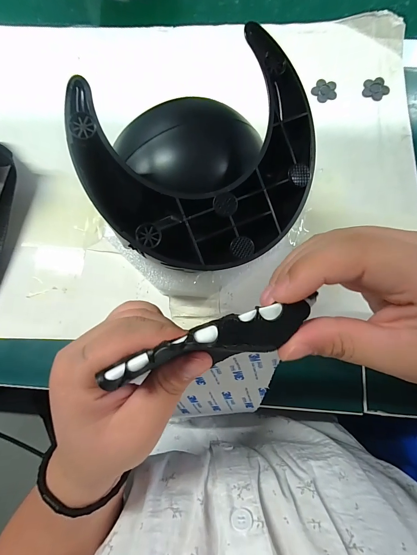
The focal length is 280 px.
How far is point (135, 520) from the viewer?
0.19 metres

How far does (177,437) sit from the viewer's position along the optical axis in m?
0.33

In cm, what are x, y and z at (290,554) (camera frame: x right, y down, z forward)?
(4.6, 15.6, 15.9)

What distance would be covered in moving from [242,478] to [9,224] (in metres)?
0.29

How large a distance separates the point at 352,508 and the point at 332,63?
0.40 metres

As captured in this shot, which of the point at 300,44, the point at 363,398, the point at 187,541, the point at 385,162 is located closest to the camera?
the point at 187,541

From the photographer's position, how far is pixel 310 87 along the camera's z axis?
299mm

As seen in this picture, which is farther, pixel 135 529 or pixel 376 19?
pixel 376 19

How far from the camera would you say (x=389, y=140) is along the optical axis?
28.4 centimetres

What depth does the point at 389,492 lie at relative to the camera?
0.18 m

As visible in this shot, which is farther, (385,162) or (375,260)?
(385,162)

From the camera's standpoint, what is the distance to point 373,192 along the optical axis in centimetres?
27.2

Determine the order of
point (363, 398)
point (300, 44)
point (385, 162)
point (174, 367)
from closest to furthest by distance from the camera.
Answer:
point (174, 367)
point (363, 398)
point (385, 162)
point (300, 44)

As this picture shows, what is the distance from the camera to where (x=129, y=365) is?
120mm

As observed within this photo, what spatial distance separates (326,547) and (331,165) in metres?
0.29

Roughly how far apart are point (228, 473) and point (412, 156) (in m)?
0.33

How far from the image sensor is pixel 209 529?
0.18 m

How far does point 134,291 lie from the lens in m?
0.26

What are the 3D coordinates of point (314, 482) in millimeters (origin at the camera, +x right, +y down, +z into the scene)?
(71, 136, 187)

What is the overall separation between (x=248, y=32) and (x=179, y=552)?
0.28 metres

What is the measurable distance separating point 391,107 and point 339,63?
7.4cm

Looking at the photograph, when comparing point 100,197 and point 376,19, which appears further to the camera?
point 376,19

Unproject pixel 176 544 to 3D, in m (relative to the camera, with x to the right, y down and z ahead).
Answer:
(-0.019, 0.162, 0.171)
